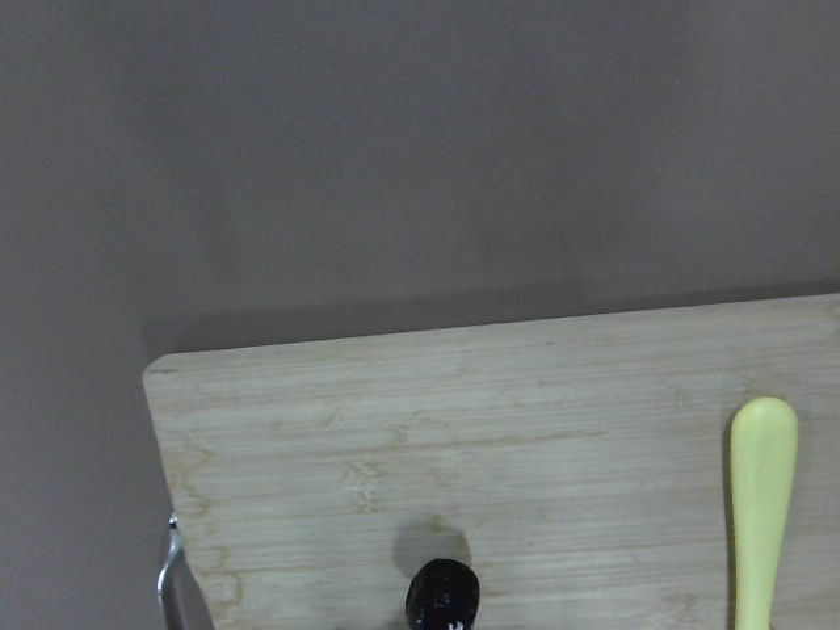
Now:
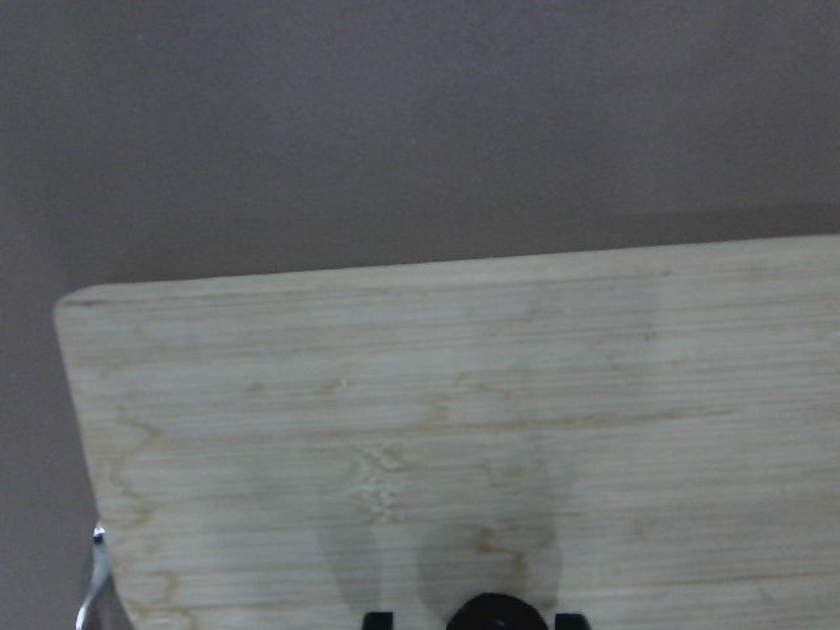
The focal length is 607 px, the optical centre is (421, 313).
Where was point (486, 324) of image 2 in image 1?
[430, 379]
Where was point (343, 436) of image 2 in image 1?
[337, 454]
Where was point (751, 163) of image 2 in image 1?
[615, 259]
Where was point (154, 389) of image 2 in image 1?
[209, 425]
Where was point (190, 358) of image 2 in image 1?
[233, 405]
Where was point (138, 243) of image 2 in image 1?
[193, 324]
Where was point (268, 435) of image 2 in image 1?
[286, 454]
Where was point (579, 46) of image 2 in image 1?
[489, 186]
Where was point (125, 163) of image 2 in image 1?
[183, 271]
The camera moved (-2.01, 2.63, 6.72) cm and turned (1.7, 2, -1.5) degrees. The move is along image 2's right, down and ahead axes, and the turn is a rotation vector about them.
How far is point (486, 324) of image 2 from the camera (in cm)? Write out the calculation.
Same point in image 1: (430, 379)
Lens distortion: small
Without the rotation = (430, 379) rotated by (-1.7, -2, 1.5) degrees = (407, 397)
Disparity in x = 407 - 486 = -79 px
Pixels from centre = 407 - 421 = -14 px
Depth = (focal length * move right - pixels from centre * move ahead) / disparity = (607 * (-2.01) - (-14) * 6.72) / (-79) = (-1220.07 - (-94.08)) / (-79) = -1125.99 / (-79) = 14.3 cm
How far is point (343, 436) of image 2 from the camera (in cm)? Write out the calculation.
Same point in image 1: (337, 454)
Lens distortion: small
Without the rotation = (337, 454) rotated by (-1.7, -2, 1.5) degrees = (311, 471)
Disparity in y = 471 - 436 = 35 px
Pixels from centre = 471 - 313 = 158 px
Depth = (focal length * move down - pixels from centre * move ahead) / disparity = (607 * 2.63 - 158 * 6.72) / 35 = (1596.41 - 1061.76) / 35 = 534.65 / 35 = 15.3 cm
